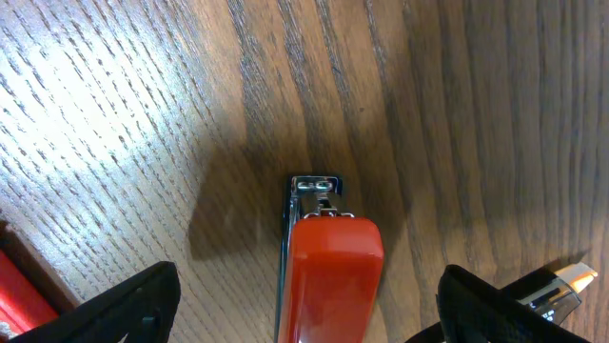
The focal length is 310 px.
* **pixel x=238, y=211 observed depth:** 10.2 centimeters
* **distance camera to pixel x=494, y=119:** 10.0 centimeters
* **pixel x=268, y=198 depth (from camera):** 10.1 centimeters
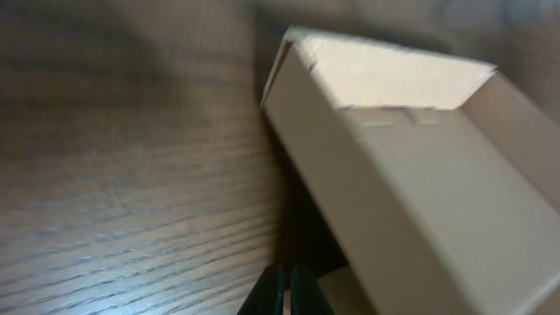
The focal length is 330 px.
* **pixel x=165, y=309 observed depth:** 14.7 centimeters
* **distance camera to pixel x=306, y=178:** 15.1 centimeters
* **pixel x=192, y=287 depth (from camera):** 15.4 centimeters
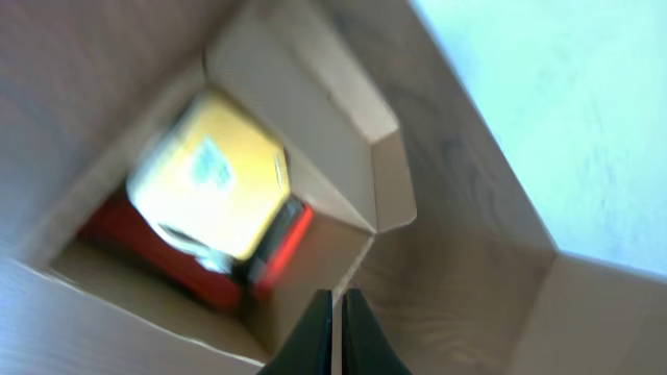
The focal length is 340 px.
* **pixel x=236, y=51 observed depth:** 23.2 centimeters
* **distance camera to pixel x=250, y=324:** 31.7 centimeters
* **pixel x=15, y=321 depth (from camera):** 23.8 centimeters
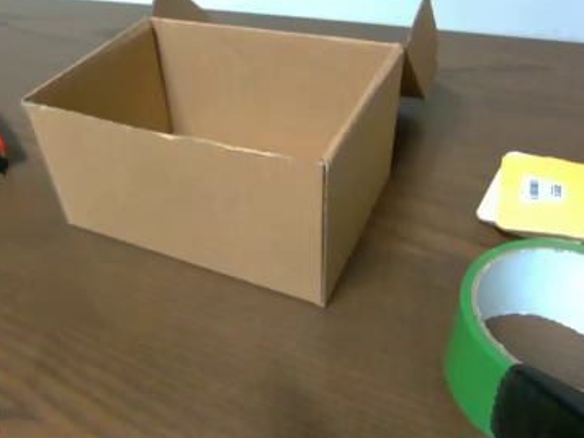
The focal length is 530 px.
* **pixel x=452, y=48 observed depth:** 55.0 centimeters
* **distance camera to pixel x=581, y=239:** 31.8 centimeters
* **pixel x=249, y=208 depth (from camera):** 27.4 centimeters
